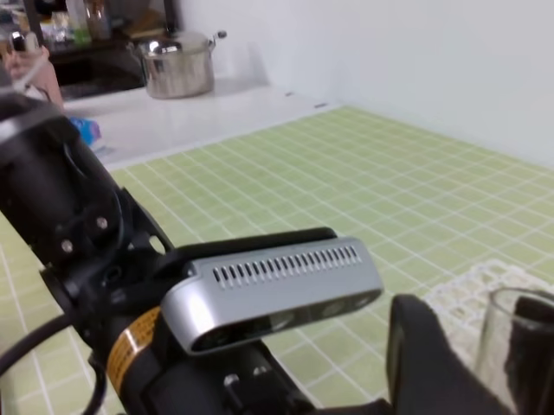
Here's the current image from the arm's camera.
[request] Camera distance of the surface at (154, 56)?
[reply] 1408 mm, roughly.
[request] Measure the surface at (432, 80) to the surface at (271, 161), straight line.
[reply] Around 345 mm.
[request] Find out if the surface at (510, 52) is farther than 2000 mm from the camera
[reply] No
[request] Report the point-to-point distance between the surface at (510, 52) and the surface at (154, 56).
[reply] roughly 904 mm
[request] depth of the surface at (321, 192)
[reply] About 816 mm.
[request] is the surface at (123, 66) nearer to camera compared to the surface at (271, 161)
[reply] No
